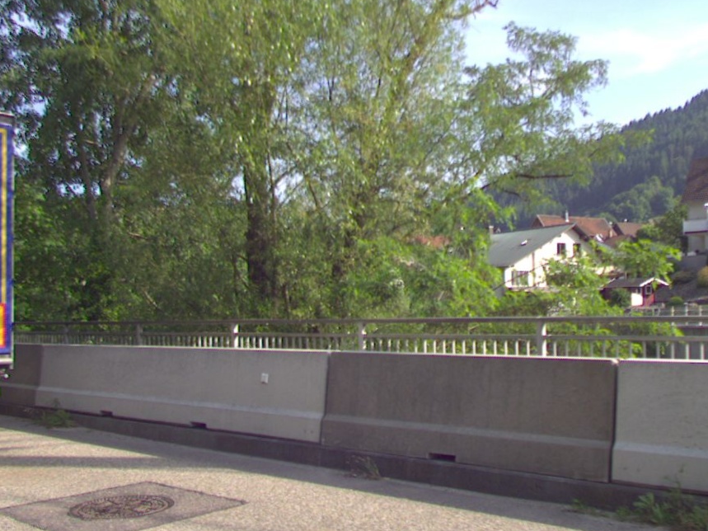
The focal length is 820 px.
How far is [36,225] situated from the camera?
9.79 metres

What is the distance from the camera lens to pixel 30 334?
10.0 m

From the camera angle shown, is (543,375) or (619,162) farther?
(619,162)

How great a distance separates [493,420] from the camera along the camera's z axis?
680 cm

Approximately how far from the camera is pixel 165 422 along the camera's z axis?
9.77 m

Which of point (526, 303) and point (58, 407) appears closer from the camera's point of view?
point (526, 303)

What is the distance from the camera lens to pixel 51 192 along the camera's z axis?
1021cm

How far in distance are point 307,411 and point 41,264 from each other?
4.08 meters

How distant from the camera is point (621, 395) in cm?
631

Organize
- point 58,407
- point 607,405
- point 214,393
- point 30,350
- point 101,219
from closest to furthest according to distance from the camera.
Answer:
1. point 607,405
2. point 214,393
3. point 30,350
4. point 58,407
5. point 101,219

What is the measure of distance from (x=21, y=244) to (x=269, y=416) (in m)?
3.96

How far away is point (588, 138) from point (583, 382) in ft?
33.7

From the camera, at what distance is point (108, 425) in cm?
1058

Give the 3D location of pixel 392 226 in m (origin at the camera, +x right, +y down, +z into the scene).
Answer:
(0.68, -0.64, 14.18)

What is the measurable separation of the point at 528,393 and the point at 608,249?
371 centimetres

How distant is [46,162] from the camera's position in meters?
10.3

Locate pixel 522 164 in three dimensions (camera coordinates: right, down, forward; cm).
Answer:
(321, -184, 1557)

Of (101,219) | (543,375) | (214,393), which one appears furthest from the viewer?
(101,219)

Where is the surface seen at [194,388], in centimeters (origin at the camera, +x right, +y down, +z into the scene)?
(-183, 139, 953)

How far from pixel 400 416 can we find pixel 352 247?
6.63 metres

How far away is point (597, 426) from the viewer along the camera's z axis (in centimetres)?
619

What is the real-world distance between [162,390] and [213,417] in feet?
3.52

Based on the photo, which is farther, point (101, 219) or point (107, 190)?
point (107, 190)
